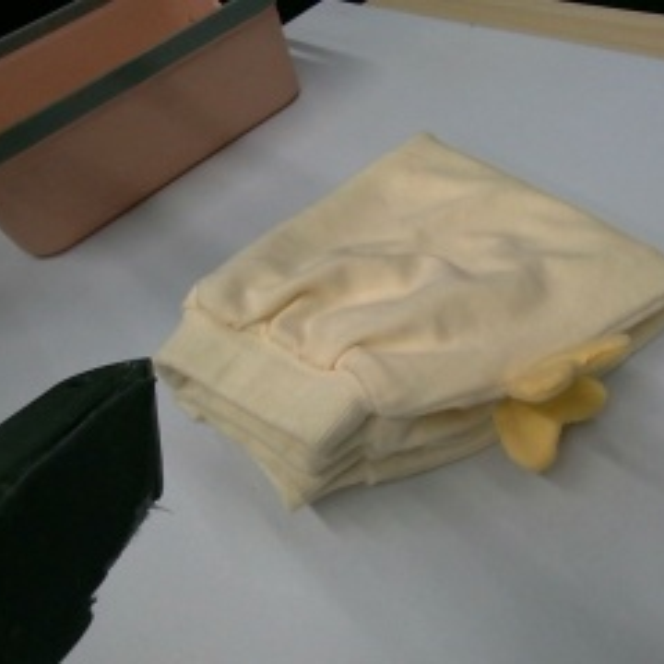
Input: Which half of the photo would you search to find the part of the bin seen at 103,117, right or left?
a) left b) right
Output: a
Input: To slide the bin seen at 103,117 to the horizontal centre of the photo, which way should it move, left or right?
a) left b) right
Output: b
